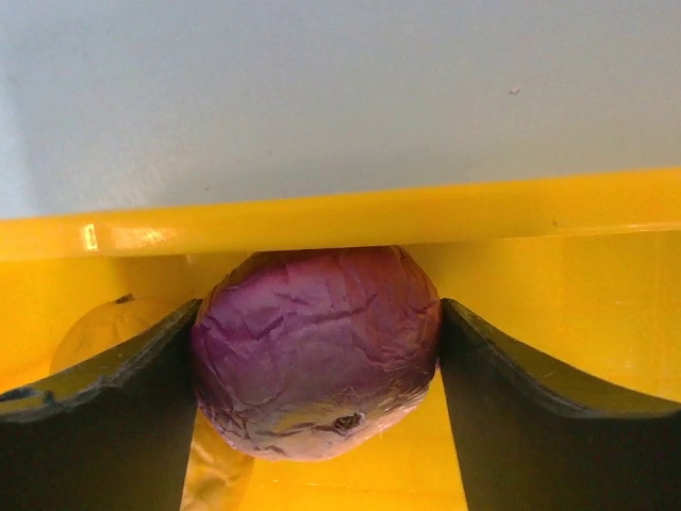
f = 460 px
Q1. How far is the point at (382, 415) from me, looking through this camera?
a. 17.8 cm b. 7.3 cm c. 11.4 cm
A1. c. 11.4 cm

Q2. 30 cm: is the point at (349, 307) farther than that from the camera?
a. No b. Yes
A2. a. No

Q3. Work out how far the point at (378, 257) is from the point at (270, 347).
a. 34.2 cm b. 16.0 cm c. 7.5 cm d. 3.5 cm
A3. d. 3.5 cm

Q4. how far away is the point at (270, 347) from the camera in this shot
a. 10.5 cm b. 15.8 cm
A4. a. 10.5 cm

